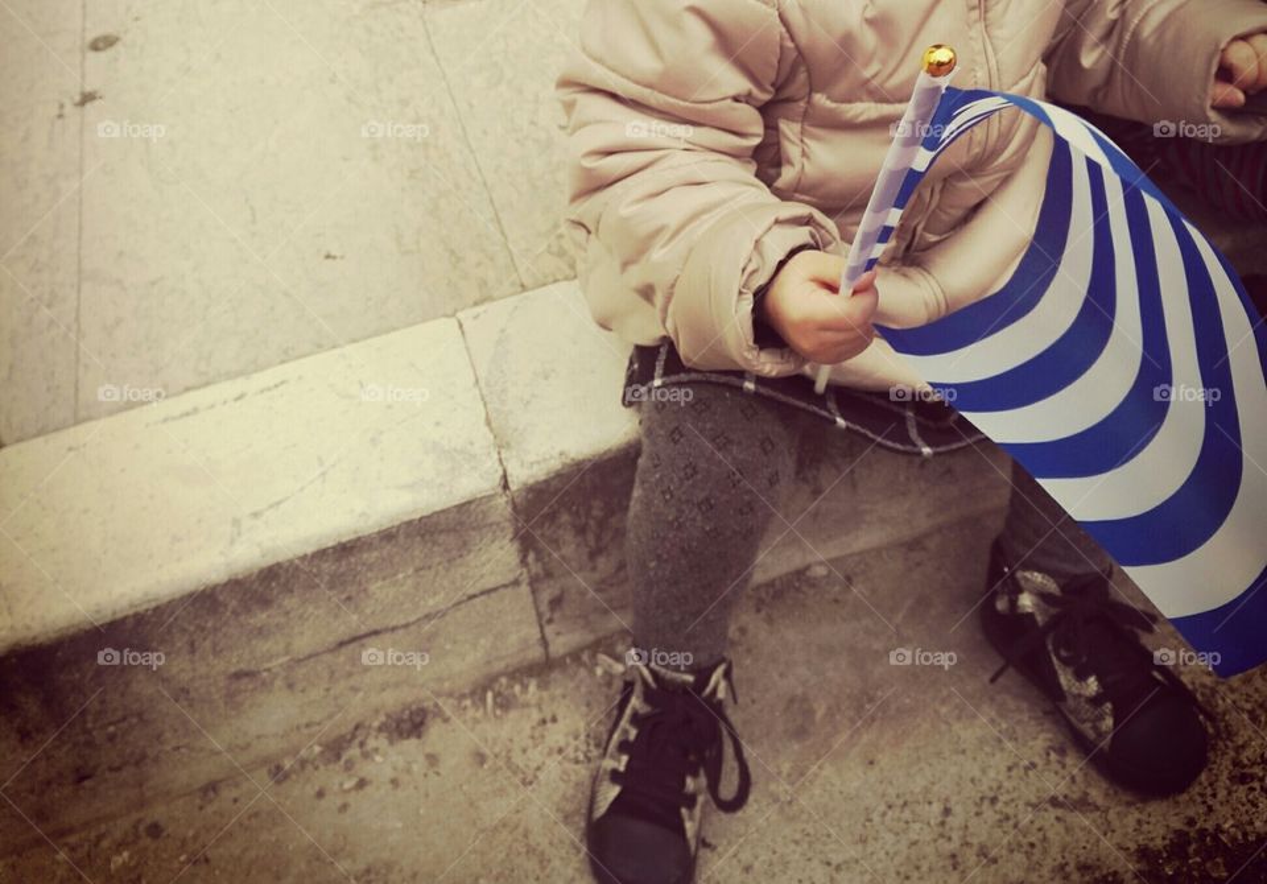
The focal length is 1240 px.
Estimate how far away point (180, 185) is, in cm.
64.3
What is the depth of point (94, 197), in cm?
64.2
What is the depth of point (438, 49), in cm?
67.6
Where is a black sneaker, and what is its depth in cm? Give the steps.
Pixel: (1097, 676)
Edge pixels: (991, 552), (1195, 779)
Size in pixels = sqrt((1195 - 991)**2 + (779 - 552)**2) = 305 px
Physical size ~ 14.5 cm
Distance = focal length * physical size / size in pixels = 1240 * 14.5 / 305 = 59.0 cm
